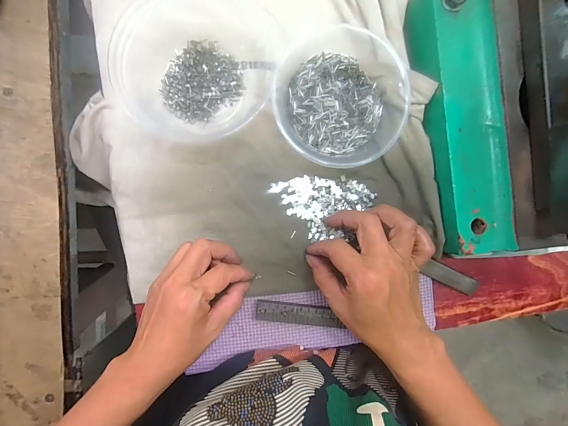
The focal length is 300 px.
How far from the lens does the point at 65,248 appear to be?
268 millimetres

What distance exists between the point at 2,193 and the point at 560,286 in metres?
0.578

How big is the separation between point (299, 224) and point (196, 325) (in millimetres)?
134

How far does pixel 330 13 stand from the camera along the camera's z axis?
305mm

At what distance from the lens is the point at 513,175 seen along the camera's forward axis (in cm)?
26.1

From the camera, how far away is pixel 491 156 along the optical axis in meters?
0.266

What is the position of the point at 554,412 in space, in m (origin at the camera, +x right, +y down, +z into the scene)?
(1.065, 0.787, 1.163)

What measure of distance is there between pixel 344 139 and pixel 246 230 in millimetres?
133

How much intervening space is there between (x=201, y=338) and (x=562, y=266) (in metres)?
0.400

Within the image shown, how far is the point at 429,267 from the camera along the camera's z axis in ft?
1.035

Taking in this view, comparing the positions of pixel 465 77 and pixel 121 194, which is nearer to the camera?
pixel 465 77

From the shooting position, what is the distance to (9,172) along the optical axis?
0.256 m

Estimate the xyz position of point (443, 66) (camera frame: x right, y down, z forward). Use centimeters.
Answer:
(14.4, -13.2, 26.6)

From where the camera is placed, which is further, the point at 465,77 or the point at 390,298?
the point at 465,77

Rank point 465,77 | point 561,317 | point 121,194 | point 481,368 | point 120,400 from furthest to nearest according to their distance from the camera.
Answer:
1. point 481,368
2. point 561,317
3. point 121,194
4. point 465,77
5. point 120,400

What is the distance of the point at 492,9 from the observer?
258 millimetres

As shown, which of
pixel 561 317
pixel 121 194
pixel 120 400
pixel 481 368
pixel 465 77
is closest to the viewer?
pixel 120 400

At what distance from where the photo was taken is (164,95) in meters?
0.292

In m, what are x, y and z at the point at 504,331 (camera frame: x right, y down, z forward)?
(0.843, 0.452, 1.129)

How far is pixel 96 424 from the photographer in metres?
0.219

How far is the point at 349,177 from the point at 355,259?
9.5 cm

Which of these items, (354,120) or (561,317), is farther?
(561,317)

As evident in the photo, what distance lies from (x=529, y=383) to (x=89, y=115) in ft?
5.384
